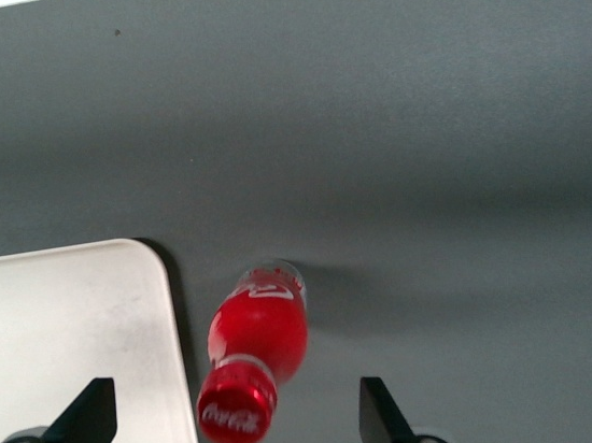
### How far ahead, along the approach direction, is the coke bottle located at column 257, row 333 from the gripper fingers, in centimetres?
about 2.4 centimetres

